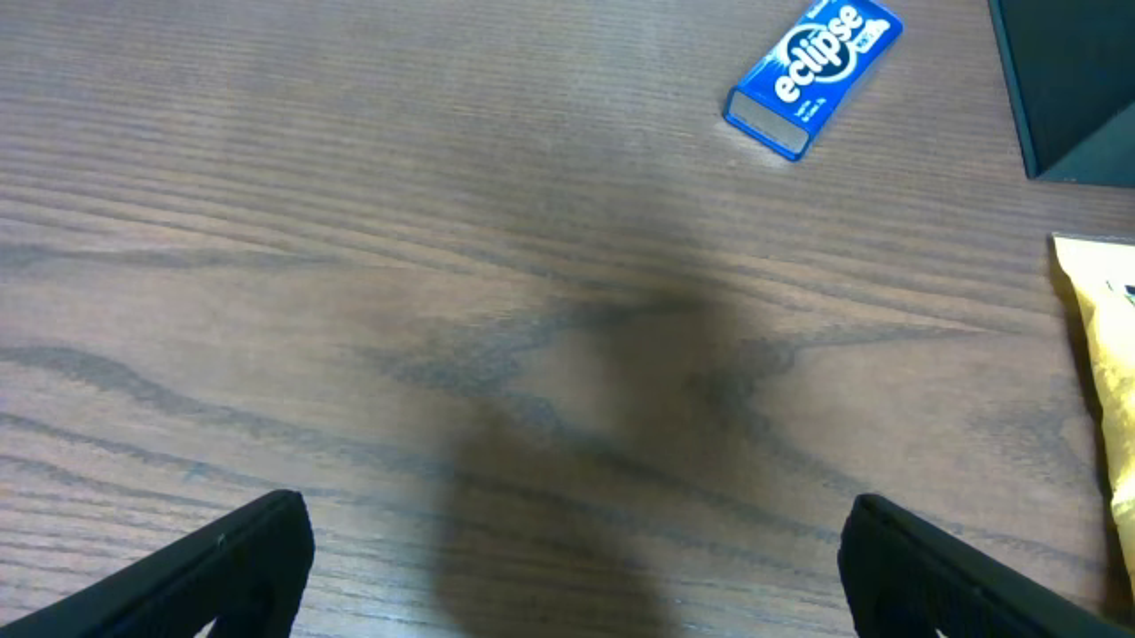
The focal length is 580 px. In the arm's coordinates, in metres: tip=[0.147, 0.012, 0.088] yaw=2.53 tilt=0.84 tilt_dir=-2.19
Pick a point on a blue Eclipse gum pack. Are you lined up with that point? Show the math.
Blue Eclipse gum pack: at (782, 103)
Where the gripper would land if lowered straight down: (567, 537)
Error right in the image ≈ 0.084 m
Error up in the image ≈ 0.160 m
Image right, in the arm's axes = (cos(yaw), sin(yaw)) = (cos(2.53), sin(2.53)) = (-0.819, 0.574)
Image up, in the arm's axes = (-sin(yaw), cos(yaw)) = (-0.574, -0.819)
Move = error right × image right + error up × image up = 0.084 × (-0.819, 0.574) + 0.160 × (-0.574, -0.819) = (-0.161, -0.083) m
Goal = tip + move = (0.147, 0.012) + (-0.161, -0.083) = (-0.014, -0.071) m
Length of the move = √((-0.161)² + (-0.083)²) = 0.181 m
Lined up (within 0.02 m)? 0.181 ≥ 0.02, so no
